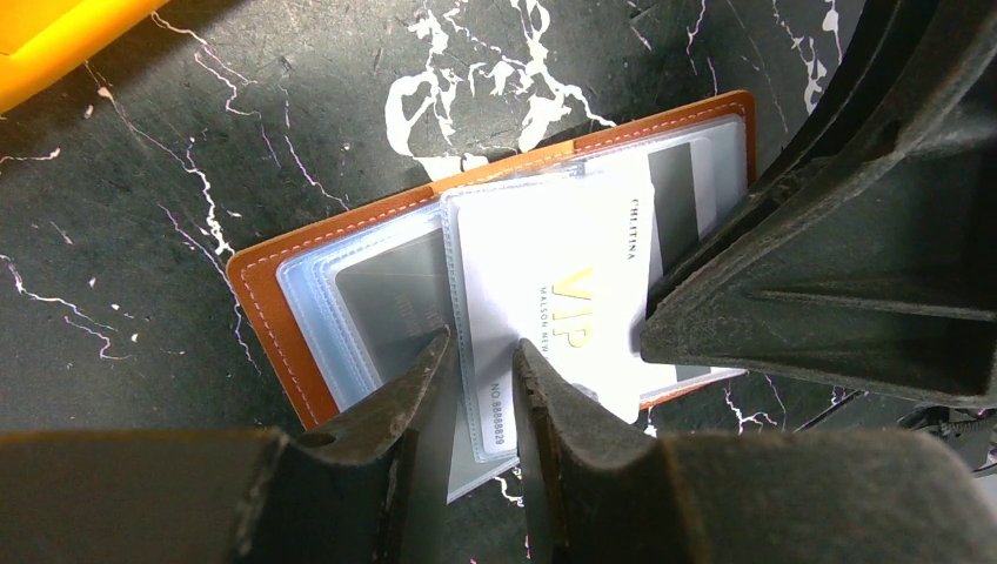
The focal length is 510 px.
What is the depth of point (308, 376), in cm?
14.5
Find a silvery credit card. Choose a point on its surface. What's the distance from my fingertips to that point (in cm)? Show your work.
Where the fingertips would meet: pixel (481, 347), depth ≈ 14.9 cm
Silvery credit card: pixel (548, 234), depth ≈ 14.0 cm
Forward = object depth - fingertip depth = 14.0 - 14.9 = -0.9 cm
Right of the fingertips ≈ 1.9 cm
Down from the fingertips ≈ -3.2 cm
Distance = sqrt(forward^2 + right^2 + down^2) = sqrt((-0.9)^2 + 1.9^2 + (-3.2)^2) = 3.8 cm
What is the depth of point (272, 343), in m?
0.139
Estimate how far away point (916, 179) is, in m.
0.108
